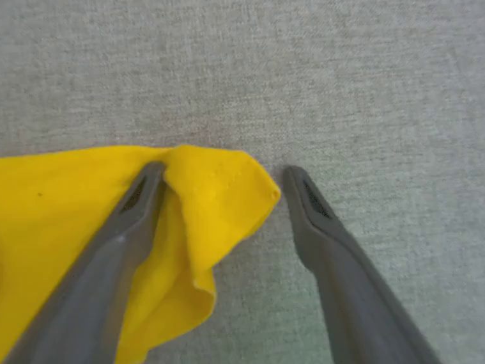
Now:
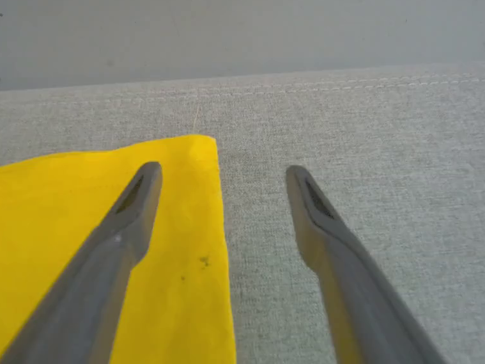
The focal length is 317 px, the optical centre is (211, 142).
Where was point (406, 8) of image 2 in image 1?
out of view
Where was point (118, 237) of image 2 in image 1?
on the gripper
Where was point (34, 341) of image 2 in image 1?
on the gripper
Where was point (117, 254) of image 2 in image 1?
on the gripper
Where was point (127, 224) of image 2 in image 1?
on the gripper
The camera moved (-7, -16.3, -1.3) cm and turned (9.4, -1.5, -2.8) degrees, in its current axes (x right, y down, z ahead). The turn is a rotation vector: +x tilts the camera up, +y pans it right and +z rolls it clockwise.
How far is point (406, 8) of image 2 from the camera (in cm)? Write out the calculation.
Match in image 1: out of view, so can't triangulate
Depth ~ 60.9 cm
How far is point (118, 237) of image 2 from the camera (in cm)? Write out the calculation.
Match in image 1: it moves with the camera, so can't triangulate
Depth ~ 8.0 cm
